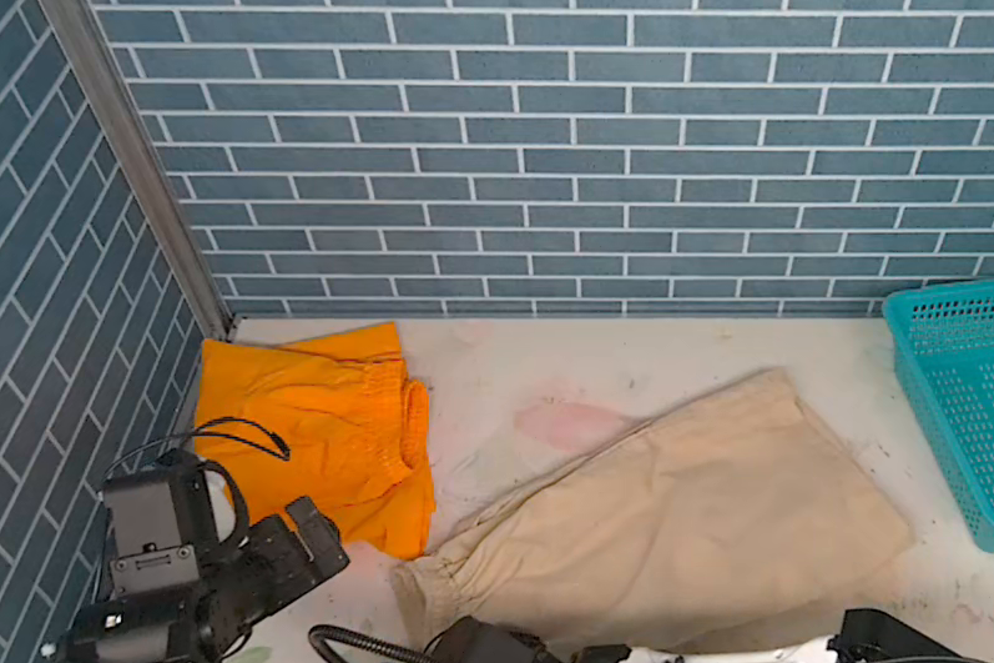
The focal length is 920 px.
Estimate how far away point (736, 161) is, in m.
1.091
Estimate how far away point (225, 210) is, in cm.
115.1
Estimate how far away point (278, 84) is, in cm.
102.2
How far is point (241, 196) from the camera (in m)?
1.139
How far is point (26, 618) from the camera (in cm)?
87.9
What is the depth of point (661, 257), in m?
1.212
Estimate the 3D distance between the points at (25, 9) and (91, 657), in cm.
71.1
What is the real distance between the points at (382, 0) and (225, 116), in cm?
24.8
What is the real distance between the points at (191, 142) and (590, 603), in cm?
71.4
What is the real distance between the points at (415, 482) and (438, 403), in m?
0.151
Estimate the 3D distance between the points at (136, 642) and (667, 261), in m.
0.843
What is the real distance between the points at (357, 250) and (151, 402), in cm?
31.6
